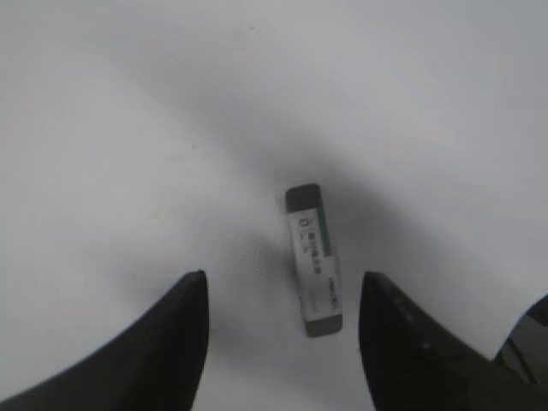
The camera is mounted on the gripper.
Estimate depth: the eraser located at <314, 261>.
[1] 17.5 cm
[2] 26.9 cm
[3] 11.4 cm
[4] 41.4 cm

1

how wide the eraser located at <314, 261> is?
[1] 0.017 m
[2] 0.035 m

1

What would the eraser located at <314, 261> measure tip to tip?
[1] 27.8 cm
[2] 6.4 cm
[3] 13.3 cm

2

